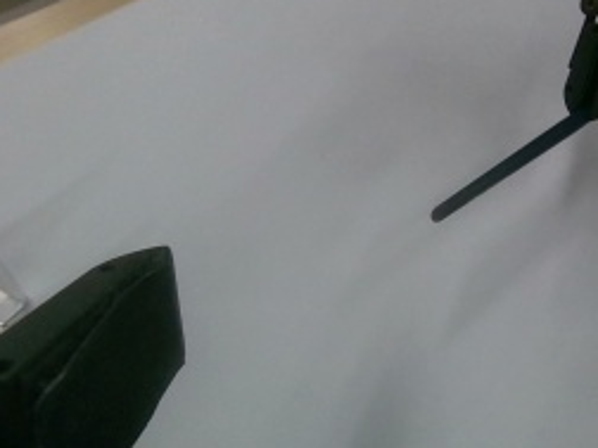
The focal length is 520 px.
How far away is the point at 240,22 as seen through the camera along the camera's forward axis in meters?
0.42

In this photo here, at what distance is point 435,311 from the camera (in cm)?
20.8

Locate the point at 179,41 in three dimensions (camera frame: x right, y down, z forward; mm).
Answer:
(-87, -136, 402)

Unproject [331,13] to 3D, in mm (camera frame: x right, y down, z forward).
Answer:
(27, -173, 424)

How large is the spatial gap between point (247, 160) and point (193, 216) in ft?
0.16

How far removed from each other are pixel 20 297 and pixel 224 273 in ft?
0.26

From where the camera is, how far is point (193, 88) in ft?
1.15

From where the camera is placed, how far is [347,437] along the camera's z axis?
0.17 metres

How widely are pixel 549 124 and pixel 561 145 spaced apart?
2.2cm

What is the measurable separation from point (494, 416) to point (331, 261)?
0.10 meters

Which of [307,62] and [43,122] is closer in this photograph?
[43,122]

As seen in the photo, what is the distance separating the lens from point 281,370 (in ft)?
0.64

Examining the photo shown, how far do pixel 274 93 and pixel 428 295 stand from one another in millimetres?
184

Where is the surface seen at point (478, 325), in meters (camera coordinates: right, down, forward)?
(0.073, 0.042, 0.201)

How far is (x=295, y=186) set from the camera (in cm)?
27.3

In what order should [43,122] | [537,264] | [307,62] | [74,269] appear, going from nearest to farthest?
[537,264], [74,269], [43,122], [307,62]

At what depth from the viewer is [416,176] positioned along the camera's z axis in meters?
0.27

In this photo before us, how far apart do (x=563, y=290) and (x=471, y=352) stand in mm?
55

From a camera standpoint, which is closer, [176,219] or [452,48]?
[176,219]

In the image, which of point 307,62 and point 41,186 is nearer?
point 41,186

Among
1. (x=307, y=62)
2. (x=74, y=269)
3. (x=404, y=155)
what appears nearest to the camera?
(x=74, y=269)

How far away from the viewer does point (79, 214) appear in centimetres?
26.9

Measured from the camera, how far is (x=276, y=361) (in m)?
0.20
